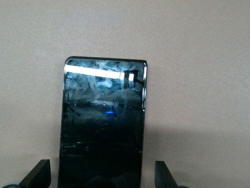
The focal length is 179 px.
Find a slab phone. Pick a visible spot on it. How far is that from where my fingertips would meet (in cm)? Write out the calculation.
Where the fingertips would meet: at (104, 164), depth ≈ 16.4 cm
Slab phone: at (103, 137), depth ≈ 15.2 cm
Forward = object depth - fingertip depth = 15.2 - 16.4 = -1.2 cm
Right of the fingertips ≈ 0.0 cm
Down from the fingertips ≈ -2.8 cm
Distance = √(forward² + right² + down²) = √((-1.2)² + 0.0² + (-2.8)²) = 3.0 cm
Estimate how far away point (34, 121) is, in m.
0.164
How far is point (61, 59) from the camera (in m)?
0.164
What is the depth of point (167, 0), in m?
0.165
